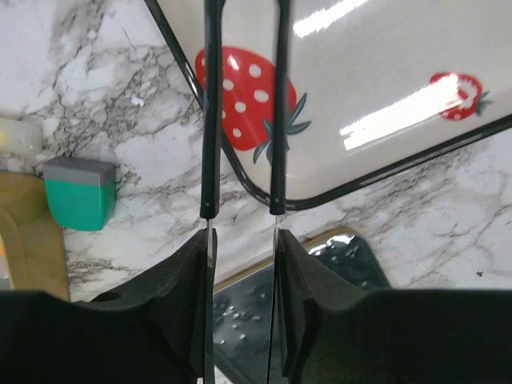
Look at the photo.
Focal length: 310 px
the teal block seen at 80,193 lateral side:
left
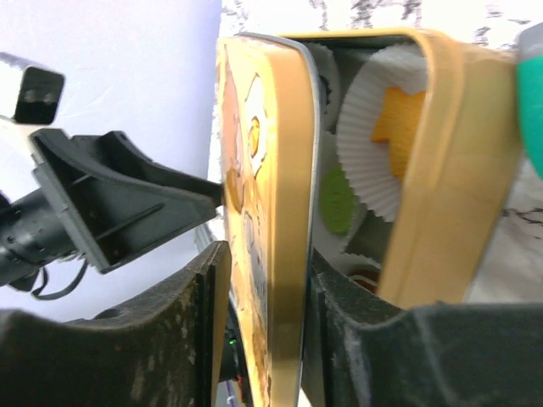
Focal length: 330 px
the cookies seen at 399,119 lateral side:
right
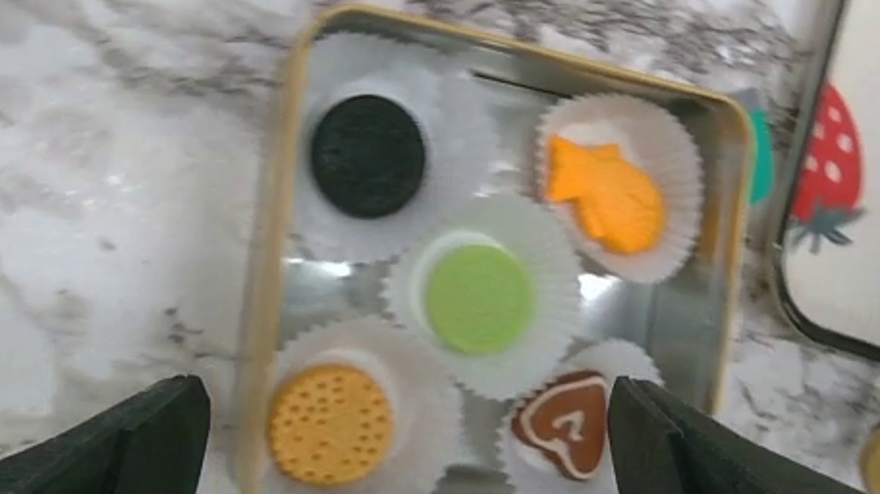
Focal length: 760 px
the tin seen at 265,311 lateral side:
left
